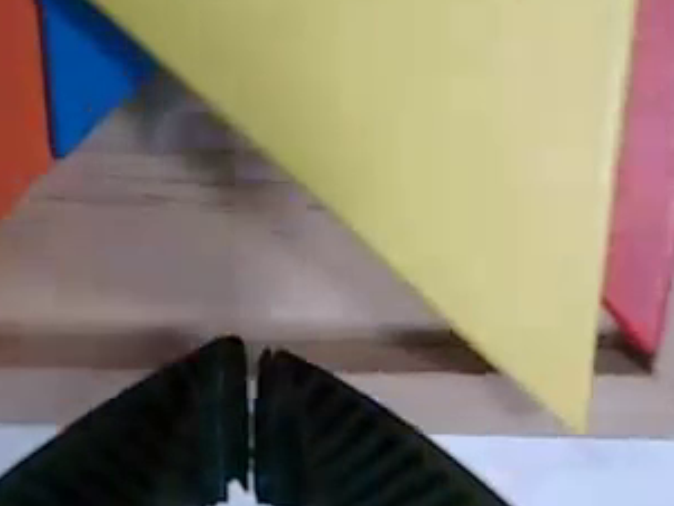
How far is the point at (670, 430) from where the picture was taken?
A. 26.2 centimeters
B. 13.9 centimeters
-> B
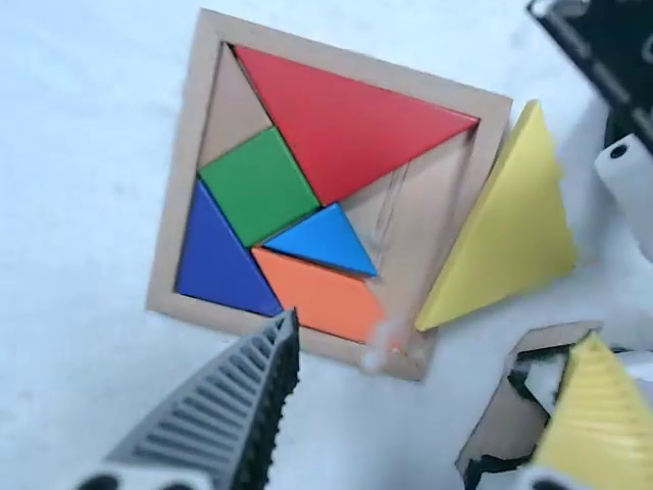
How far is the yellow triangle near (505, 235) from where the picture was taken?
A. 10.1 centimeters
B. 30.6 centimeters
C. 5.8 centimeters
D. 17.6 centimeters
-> D
